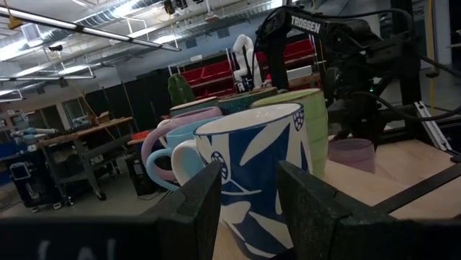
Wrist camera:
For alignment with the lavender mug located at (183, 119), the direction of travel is left.
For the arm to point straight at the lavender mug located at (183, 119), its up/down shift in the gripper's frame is 0.042m down.
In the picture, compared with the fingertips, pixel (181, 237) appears lower.
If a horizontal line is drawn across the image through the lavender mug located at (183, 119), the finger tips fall below it.
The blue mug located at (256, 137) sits 0.035m from the gripper's fingertips.
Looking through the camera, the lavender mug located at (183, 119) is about 0.335m away.
